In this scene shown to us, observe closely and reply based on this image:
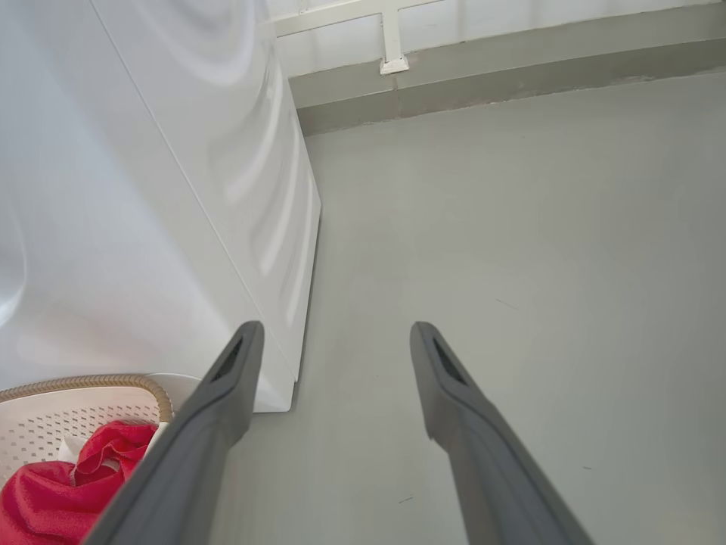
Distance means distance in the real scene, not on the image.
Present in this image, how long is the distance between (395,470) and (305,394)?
0.450ft

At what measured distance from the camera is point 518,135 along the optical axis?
797mm

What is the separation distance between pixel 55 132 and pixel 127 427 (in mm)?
315

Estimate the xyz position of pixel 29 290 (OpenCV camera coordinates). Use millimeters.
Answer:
(-260, 14, 260)

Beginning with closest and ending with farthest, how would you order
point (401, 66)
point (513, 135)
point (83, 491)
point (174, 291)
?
point (174, 291), point (83, 491), point (513, 135), point (401, 66)

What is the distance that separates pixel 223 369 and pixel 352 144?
0.868 metres

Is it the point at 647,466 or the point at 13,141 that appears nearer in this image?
the point at 13,141

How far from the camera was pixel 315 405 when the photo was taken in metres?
0.448

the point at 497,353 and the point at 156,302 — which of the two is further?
the point at 497,353

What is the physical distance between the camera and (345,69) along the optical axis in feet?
3.281

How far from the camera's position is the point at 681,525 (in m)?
0.325

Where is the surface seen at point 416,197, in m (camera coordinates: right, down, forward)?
(0.098, -0.138, 0.704)

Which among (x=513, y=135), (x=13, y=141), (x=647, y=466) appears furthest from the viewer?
(x=513, y=135)

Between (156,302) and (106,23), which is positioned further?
(156,302)

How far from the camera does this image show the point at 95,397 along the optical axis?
0.354 metres

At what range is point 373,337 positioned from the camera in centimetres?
50.2

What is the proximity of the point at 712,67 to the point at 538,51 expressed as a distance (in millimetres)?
366

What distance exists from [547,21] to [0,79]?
1.222 meters

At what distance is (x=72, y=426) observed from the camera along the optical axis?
37.9cm

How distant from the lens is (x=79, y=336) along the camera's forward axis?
0.993 feet

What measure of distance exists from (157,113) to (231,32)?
0.611 feet

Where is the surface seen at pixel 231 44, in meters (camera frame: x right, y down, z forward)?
(-0.129, -0.224, 0.348)

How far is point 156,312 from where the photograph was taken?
27.9cm
